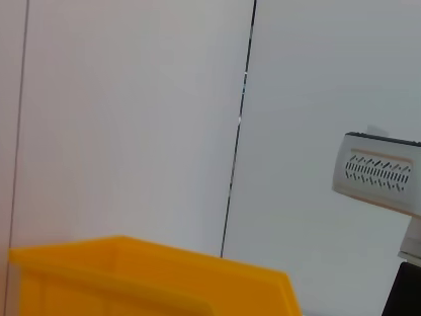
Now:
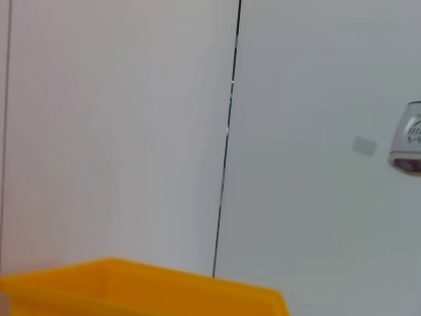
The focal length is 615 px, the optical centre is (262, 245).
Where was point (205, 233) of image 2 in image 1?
[214, 216]
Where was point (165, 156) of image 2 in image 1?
[177, 137]
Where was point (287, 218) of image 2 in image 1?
[296, 203]
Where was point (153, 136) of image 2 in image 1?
[165, 116]
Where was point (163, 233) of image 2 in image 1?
[172, 214]
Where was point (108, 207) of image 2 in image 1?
[119, 185]
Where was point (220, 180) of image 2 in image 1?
[230, 164]
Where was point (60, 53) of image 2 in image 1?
[76, 29]
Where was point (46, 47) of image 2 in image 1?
[62, 22]
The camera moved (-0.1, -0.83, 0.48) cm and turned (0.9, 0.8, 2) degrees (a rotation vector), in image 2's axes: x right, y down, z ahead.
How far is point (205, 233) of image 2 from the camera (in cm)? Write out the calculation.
In image 1: (214, 216)
Lens distortion: small
Corrected for the turn = (214, 216) rotated by (-0.9, -0.8, -2) degrees = (205, 227)
Parallax in y = 227 - 233 = -6 px, too small to triangulate
Depth by eye ≈ 88.3 cm
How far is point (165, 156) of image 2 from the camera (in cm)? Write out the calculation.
In image 1: (177, 137)
Lens distortion: small
Corrected for the turn = (177, 137) rotated by (-0.9, -0.8, -2) degrees = (165, 150)
Parallax in y = 150 - 156 = -6 px, too small to triangulate
Depth by eye ≈ 74.7 cm
